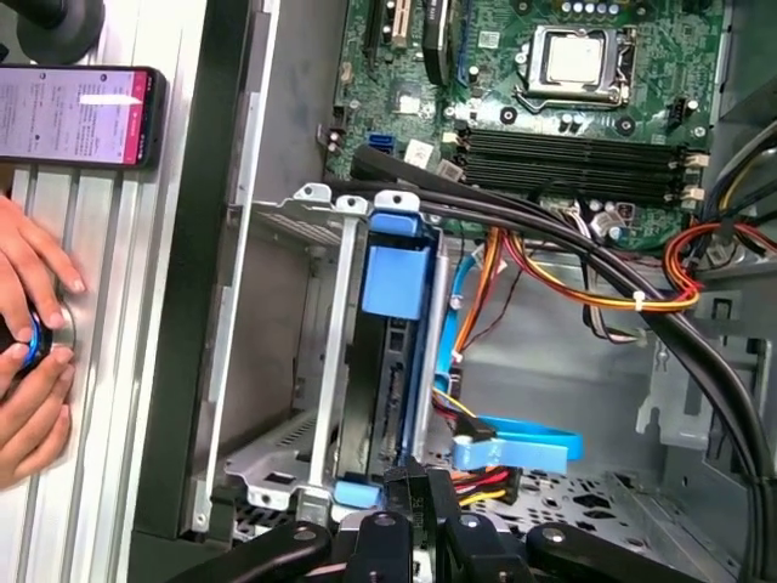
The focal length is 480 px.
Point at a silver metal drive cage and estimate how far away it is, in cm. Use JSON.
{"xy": [334, 352], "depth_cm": 19.2}
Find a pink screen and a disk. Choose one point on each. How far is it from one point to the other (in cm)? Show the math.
Pink screen: at (79, 115), depth ≈ 37.7 cm
Disk: at (386, 378), depth ≈ 19.0 cm
Difference in the image plane ≈ 30.2 cm
Depth difference = 37.7 - 19.0 = 18.7 cm
Total distance = √(difference in the image plane² + depth difference²) = √(30.2² + 18.7²) = 35.5 cm
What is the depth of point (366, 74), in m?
0.337
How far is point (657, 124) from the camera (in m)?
0.307
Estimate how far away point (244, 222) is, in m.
0.186
